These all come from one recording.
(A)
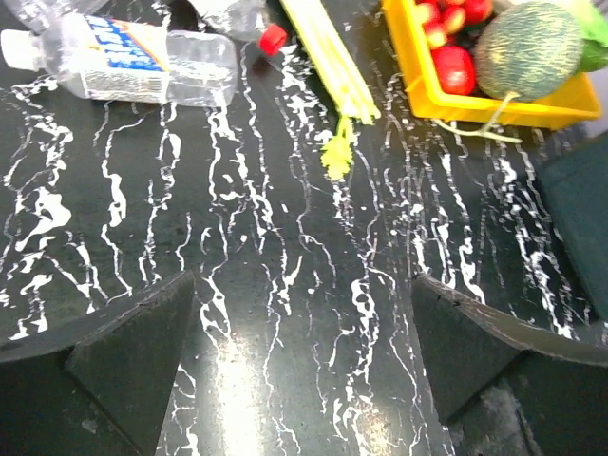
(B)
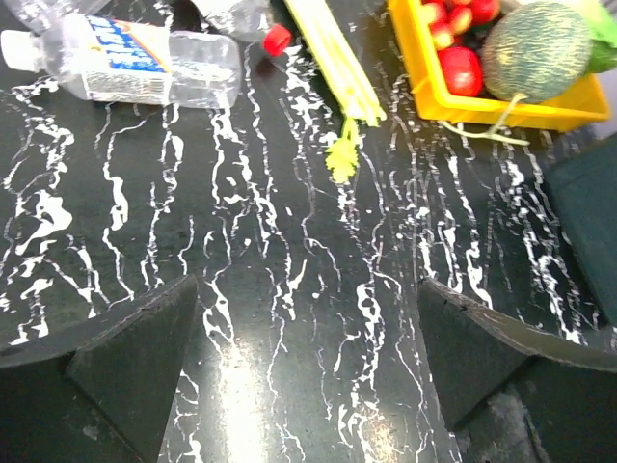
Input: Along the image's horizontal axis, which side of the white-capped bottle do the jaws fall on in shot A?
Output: right
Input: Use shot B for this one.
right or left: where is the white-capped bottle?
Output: left
